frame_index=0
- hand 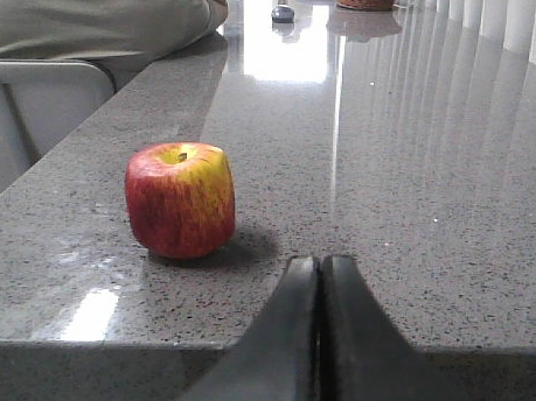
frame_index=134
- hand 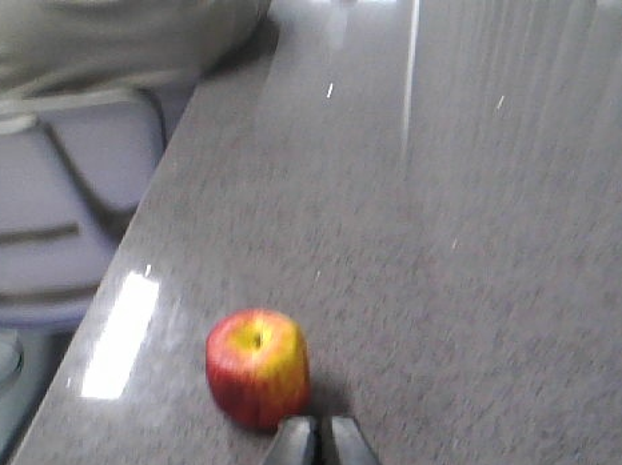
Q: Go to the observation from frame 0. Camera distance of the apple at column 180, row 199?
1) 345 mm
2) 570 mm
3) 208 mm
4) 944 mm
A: 1
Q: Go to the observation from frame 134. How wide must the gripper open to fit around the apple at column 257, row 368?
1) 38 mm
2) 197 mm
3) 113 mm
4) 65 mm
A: 4
